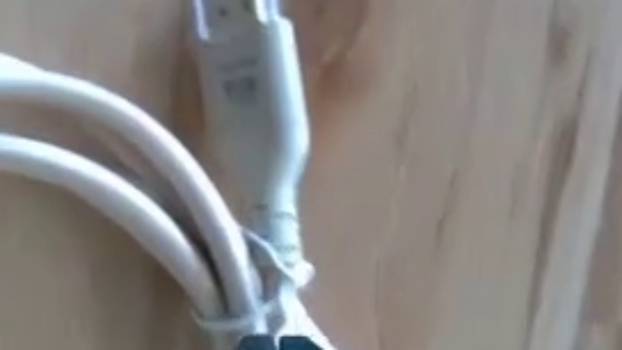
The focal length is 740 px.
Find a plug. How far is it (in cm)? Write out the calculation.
Location: (254, 106)
Edge pixels: (206, 128), (305, 115)
Apparent span = √((305 - 206)² + (128 - 115)²) = 100 px
Real span ≈ 2.0 cm
Distance from the camera = focal length × real span / apparent span = 740 × 2.0 / 100 = 14.8 cm
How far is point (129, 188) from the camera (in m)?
0.15
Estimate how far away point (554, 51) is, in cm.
15.5
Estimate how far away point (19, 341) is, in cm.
16.0
